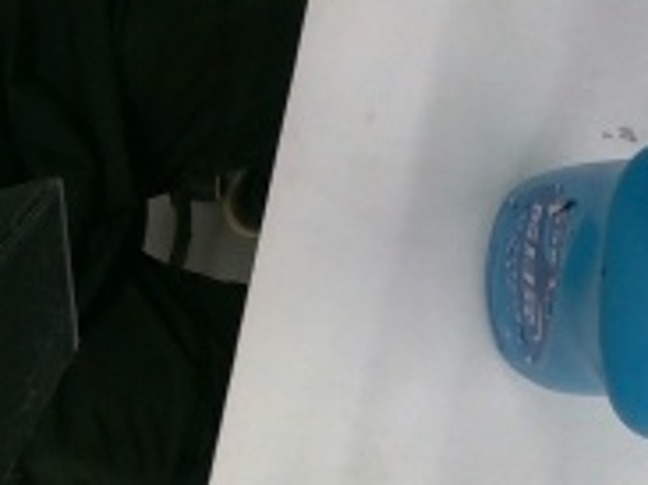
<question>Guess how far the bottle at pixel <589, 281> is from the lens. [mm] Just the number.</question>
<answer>230</answer>
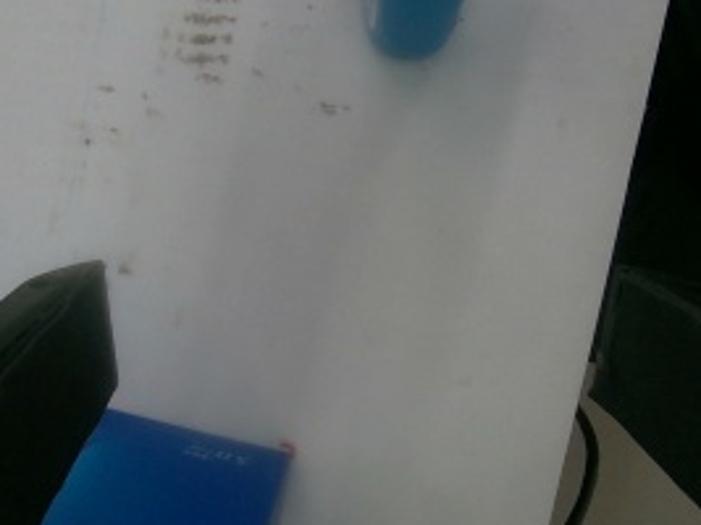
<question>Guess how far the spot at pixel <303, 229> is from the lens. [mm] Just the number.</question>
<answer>311</answer>
